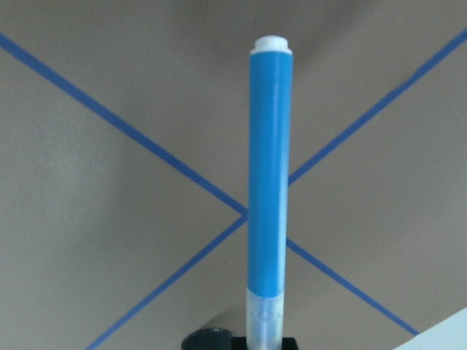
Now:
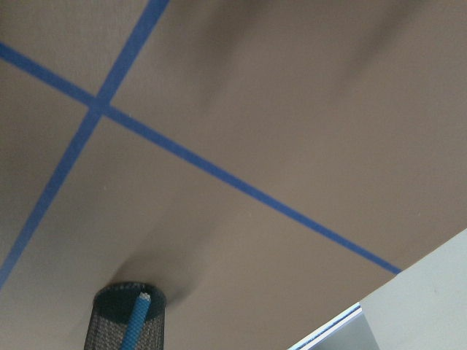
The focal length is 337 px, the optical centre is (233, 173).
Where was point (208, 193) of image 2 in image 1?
[297, 264]
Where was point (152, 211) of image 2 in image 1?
hidden
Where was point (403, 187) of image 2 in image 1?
[428, 269]
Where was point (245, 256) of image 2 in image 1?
[308, 311]
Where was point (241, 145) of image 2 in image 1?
[330, 234]
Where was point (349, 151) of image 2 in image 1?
[398, 243]
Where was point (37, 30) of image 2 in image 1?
[231, 161]
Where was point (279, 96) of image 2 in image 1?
[361, 207]
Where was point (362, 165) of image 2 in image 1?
[404, 253]
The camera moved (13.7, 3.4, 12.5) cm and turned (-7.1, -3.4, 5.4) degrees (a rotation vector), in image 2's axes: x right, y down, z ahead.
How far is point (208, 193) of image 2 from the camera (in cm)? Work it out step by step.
Same point in image 1: (297, 264)
Lens distortion: small
With the camera's turn undone = (297, 264) rotated by (7.1, 3.4, -5.4) degrees = (322, 214)
Disparity in x = 322 − 208 = 114 px
Pixels from centre = 322 − 233 = 89 px
Depth = (focal length × move right − pixels from centre × move ahead) / disparity = (337 × 13.7 − 89 × 12.5) / 114 = (4616.9 − 1112.5) / 114 = 3504.4 / 114 = 30.7 cm
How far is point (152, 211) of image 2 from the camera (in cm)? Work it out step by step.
Same point in image 1: hidden, so can't triangulate
Depth ≈ 30.9 cm
